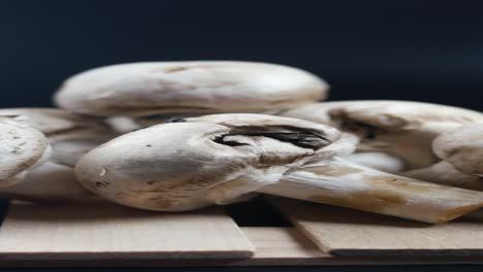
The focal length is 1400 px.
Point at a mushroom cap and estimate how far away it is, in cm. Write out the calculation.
Position in the image: (189, 88)
Edge pixels: (55, 96), (327, 86)
Size in pixels = √((327 − 55)² + (96 − 86)²) = 272 px
True size ≈ 5.4 cm
Depth = focal length × true size ÷ size in pixels = 1400 × 5.4 ÷ 272 = 27.8 cm
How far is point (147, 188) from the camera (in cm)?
25.4
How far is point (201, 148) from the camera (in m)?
0.252
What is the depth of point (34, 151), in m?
0.260
